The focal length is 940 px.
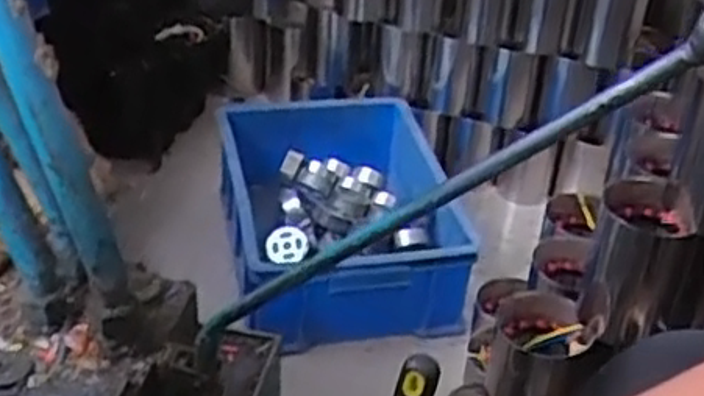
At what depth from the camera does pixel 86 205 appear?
2.034 feet

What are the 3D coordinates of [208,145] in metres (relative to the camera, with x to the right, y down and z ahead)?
(-0.252, -0.092, 1.660)

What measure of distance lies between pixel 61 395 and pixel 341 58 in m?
1.056

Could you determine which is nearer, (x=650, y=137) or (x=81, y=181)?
(x=81, y=181)

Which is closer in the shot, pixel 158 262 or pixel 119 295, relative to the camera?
pixel 119 295

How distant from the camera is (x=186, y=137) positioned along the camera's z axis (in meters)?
1.686

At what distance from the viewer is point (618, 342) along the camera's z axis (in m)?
0.888

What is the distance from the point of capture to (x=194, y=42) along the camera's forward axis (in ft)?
5.498

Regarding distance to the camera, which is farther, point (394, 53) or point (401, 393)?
point (394, 53)

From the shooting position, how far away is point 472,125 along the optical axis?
1.510m

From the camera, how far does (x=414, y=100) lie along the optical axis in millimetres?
1545

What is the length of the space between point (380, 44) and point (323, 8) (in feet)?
0.350

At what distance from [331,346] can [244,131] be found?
1.371 ft

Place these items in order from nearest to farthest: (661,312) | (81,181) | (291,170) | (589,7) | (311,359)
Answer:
(81,181) → (661,312) → (311,359) → (291,170) → (589,7)

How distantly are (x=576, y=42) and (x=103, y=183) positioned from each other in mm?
793

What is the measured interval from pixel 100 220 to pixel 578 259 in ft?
1.841

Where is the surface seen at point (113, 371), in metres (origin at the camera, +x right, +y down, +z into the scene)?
(-0.169, 0.123, 0.672)

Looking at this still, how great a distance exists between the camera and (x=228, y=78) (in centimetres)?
177.0

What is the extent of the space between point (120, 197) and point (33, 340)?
80.4 cm

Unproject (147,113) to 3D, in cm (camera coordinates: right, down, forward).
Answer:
(-34.6, -14.4, 160.2)

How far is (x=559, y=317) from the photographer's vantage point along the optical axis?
92.4 centimetres

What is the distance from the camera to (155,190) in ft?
4.999

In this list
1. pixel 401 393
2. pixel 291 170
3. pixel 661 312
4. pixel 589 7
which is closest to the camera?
pixel 401 393
